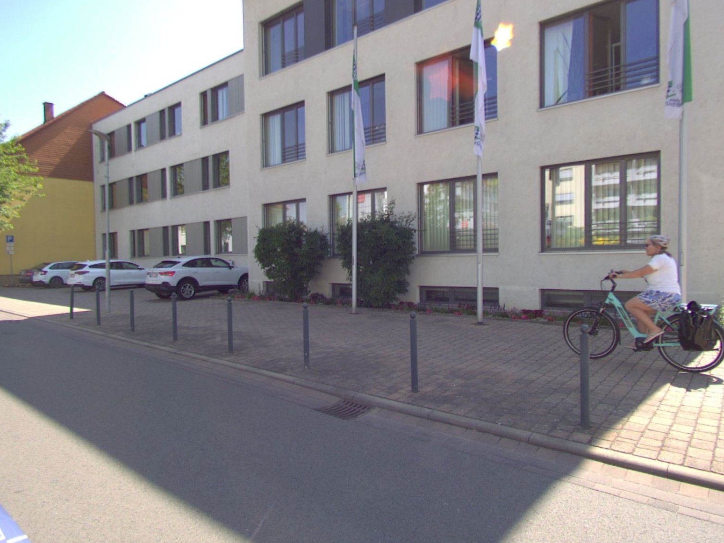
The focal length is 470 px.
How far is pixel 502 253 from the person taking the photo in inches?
452

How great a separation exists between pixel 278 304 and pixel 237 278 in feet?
15.5

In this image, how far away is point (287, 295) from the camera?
14.5m

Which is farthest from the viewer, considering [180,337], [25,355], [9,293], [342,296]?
[9,293]

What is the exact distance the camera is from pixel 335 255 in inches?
596

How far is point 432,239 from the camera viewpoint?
13561 millimetres

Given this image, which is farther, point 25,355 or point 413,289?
point 413,289

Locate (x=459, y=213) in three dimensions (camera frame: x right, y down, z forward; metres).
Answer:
(2.64, -1.54, 12.70)

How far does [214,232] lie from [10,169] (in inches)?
635

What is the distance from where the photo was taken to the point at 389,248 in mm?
11676

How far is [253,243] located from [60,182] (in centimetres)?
2170

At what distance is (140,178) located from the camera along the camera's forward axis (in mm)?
28828

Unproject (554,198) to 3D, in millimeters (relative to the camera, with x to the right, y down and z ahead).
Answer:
(5362, -1972, 13117)

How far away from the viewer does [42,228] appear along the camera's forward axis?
99.1 ft

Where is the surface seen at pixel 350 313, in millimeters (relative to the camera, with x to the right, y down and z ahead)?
(-284, 1038, 11874)

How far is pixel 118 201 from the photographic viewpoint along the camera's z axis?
98.8 ft

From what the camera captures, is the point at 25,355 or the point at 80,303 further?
the point at 80,303

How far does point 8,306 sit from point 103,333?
31.7ft

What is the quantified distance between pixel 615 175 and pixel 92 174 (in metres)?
33.5

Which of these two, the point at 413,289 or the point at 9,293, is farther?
the point at 9,293

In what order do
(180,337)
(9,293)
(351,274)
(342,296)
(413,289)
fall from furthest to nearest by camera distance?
(9,293) > (342,296) > (413,289) > (351,274) > (180,337)

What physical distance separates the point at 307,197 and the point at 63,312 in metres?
8.31

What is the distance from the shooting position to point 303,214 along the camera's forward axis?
53.9ft
